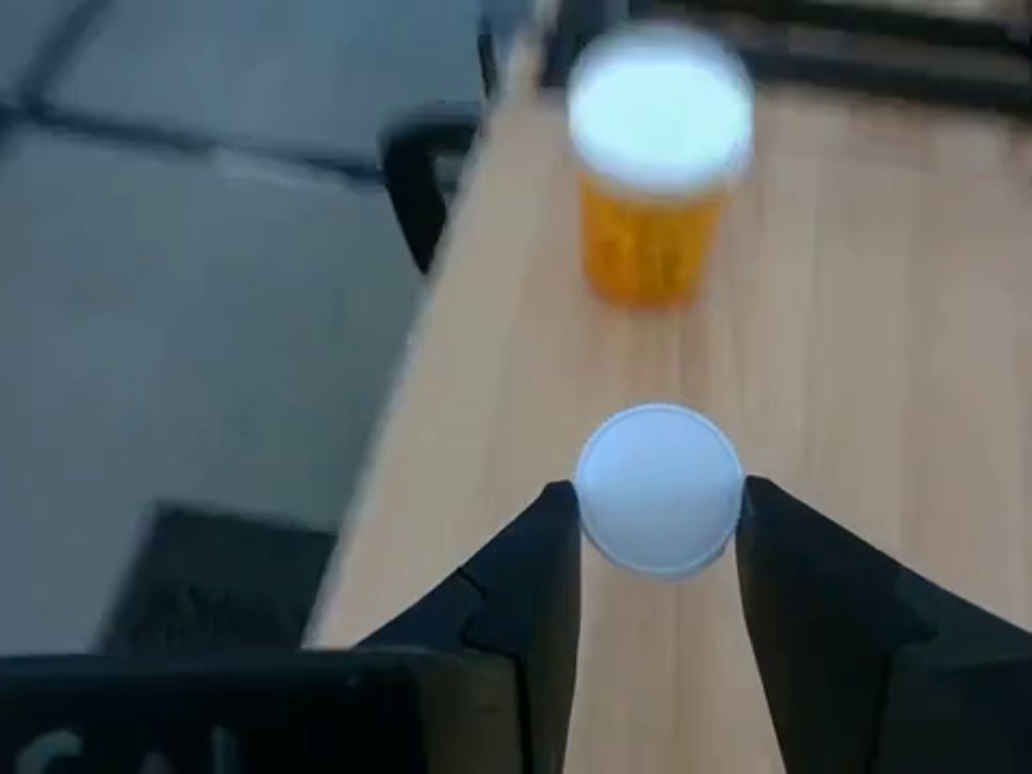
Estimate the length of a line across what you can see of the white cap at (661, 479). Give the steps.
Physical size ≈ 2.5 cm
Opposite edges: (632, 569), (685, 408)
Size in pixels = sqrt((685 - 632)^2 + (569 - 408)^2) = 169 px
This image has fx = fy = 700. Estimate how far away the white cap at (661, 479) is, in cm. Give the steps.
Distance = focal length * physical size / size in pixels = 700 * 2.5 / 169 = 10.4 cm
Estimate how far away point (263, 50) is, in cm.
158.2
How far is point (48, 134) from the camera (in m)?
1.47
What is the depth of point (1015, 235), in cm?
23.2
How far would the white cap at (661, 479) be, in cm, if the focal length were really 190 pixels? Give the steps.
Distance = focal length * physical size / size in pixels = 190 * 2.5 / 169 = 2.8 cm
